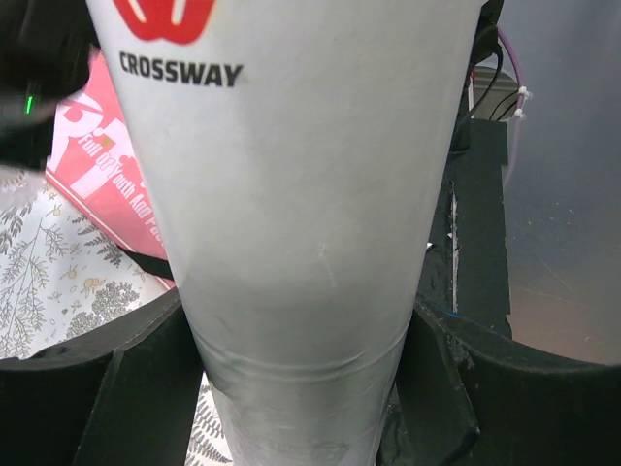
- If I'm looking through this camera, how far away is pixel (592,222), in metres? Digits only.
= 0.413
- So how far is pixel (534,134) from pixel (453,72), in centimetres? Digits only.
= 48.7
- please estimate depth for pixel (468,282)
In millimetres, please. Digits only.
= 395
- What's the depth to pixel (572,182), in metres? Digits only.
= 0.433
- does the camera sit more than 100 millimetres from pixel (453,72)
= nope
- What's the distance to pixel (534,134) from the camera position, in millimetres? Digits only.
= 462
